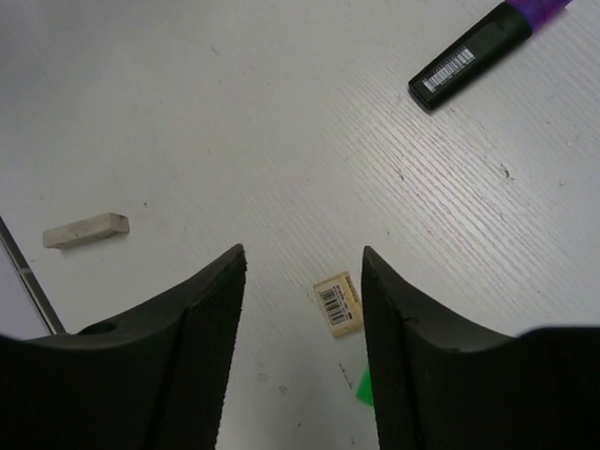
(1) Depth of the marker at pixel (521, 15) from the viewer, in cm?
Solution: 24 cm.
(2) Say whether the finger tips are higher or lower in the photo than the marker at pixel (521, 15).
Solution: Lower.
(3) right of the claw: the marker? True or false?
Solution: True.
